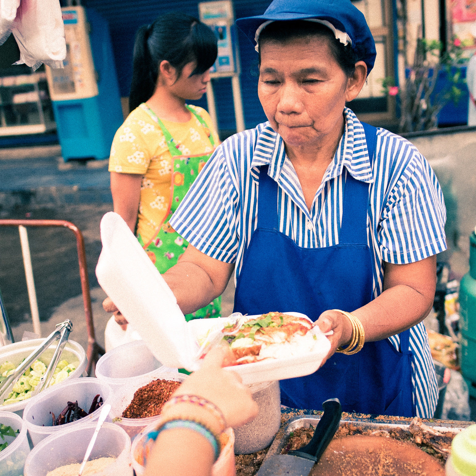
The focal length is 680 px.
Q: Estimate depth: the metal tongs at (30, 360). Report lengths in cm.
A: 100.4 centimetres
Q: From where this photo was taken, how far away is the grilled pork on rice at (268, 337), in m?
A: 0.873 metres
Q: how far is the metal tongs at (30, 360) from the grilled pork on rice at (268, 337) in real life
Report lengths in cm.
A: 37.1 centimetres
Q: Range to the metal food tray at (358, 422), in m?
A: 0.929 metres
